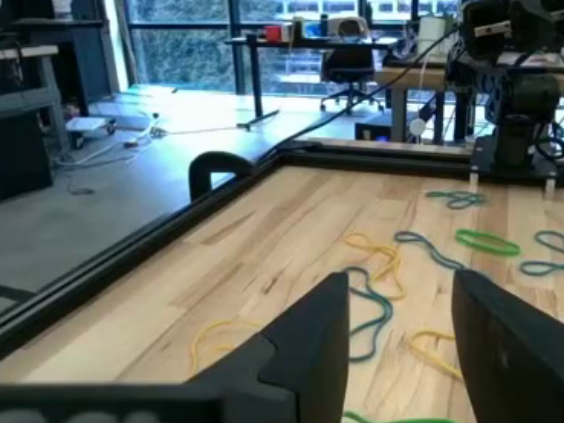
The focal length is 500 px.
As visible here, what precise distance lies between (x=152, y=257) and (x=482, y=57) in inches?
16.78

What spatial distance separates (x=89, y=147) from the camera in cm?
437.7

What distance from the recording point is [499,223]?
56.0cm

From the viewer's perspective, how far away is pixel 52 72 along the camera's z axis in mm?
3878

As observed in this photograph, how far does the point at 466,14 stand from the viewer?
52.0cm

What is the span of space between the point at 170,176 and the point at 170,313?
10.942 feet

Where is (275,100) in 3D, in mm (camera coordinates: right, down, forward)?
(-38, -998, 4490)

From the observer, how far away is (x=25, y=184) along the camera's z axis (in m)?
3.513

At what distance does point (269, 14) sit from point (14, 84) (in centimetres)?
201.3

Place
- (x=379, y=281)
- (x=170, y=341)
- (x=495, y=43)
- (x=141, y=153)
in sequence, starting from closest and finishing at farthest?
(x=170, y=341)
(x=379, y=281)
(x=495, y=43)
(x=141, y=153)

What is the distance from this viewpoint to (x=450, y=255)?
0.497m

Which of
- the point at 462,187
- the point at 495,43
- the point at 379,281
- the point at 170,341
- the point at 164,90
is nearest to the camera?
the point at 170,341

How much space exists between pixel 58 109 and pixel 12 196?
31.63 inches

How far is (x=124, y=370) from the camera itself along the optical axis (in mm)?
378

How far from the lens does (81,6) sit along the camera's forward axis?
14.981 ft

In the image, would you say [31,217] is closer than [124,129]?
Yes

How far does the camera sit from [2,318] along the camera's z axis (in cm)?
42.6

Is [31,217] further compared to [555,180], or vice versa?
[31,217]

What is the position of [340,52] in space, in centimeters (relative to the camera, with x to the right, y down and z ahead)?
(40.2, -108.3, 334.5)

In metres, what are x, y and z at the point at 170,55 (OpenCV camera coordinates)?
(-1.041, -1.493, 4.943)

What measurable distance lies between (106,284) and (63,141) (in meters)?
3.791

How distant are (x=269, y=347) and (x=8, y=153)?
3.748 m

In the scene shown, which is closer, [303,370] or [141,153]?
[303,370]
